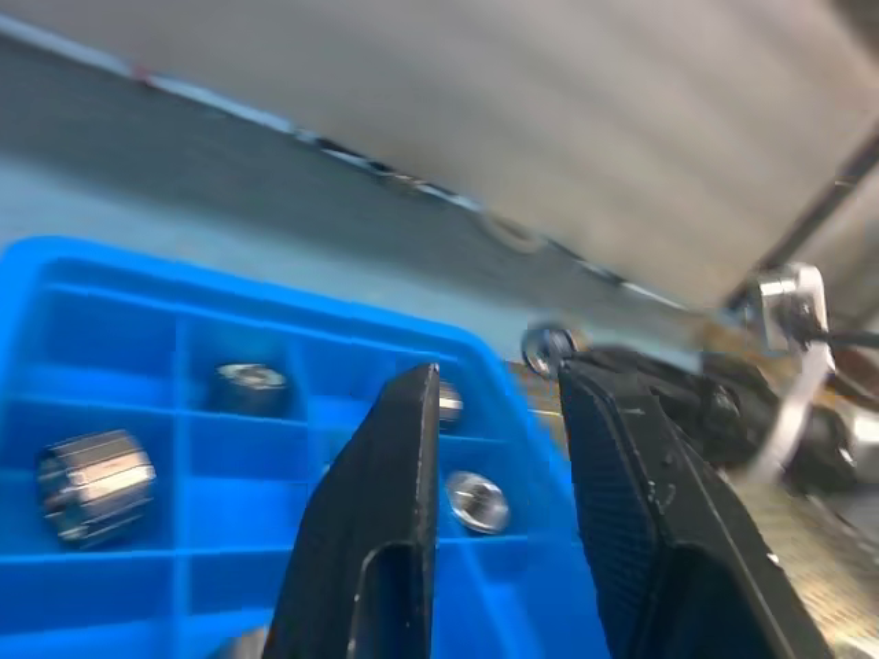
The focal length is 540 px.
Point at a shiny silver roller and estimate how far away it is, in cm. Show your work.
Pixel: (96, 479)
Edges: (80, 437), (114, 538)
Apparent span = √((114 − 80)² + (538 − 437)²) = 107 px
Physical span ≈ 3.3 cm
Depth = focal length × physical span ÷ apparent span = 540 × 3.3 ÷ 107 = 16.7 cm
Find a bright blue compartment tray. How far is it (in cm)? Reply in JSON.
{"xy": [114, 337], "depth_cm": 21.2}
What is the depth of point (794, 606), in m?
0.06
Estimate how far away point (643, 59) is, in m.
0.63
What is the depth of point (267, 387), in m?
0.23
